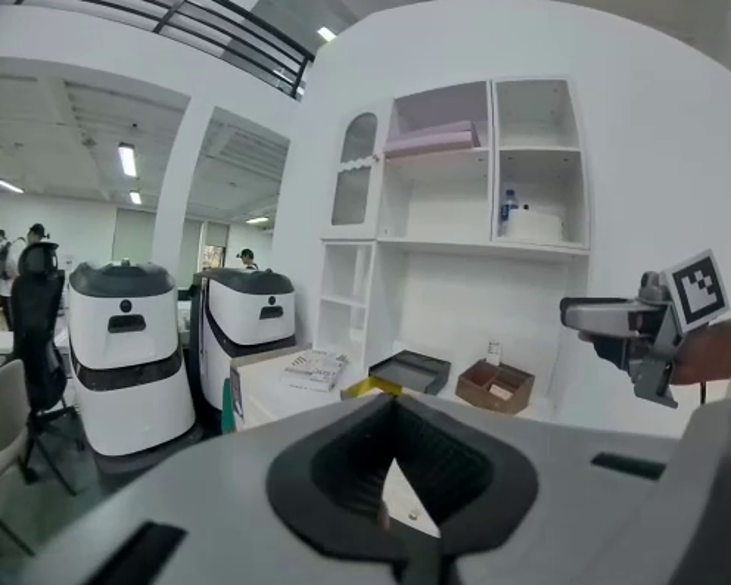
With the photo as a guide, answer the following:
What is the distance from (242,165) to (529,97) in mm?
3343

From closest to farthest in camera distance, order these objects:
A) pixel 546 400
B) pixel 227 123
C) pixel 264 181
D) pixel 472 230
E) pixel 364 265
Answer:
pixel 546 400, pixel 472 230, pixel 364 265, pixel 227 123, pixel 264 181

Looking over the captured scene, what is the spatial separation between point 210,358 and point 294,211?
48.69 inches

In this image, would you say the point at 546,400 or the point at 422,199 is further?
the point at 422,199

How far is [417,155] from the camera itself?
0.715 meters

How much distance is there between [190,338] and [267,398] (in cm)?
114.6

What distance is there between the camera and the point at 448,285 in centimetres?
92.6

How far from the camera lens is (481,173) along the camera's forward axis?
74.0cm

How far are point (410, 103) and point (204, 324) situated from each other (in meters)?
1.603

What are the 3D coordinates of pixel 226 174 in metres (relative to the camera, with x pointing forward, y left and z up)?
(3.065, 2.275, 1.857)

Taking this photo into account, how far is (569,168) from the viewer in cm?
51.1

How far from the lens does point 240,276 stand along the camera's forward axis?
49.10 inches

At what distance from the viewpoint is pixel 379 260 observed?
2.794ft

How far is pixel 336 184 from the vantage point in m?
0.930

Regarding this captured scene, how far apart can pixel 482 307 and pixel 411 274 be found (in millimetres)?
366

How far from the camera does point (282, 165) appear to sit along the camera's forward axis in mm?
2948

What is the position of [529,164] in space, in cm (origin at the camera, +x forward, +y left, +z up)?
(57.6, -55.8, 44.9)

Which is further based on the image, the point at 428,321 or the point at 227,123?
the point at 227,123

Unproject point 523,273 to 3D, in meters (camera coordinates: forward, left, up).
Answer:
(0.723, -0.606, 0.073)

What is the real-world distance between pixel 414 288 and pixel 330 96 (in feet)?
6.000

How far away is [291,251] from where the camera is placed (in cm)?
173.3

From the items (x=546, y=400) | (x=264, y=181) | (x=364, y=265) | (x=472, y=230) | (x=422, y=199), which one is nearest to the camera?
(x=546, y=400)
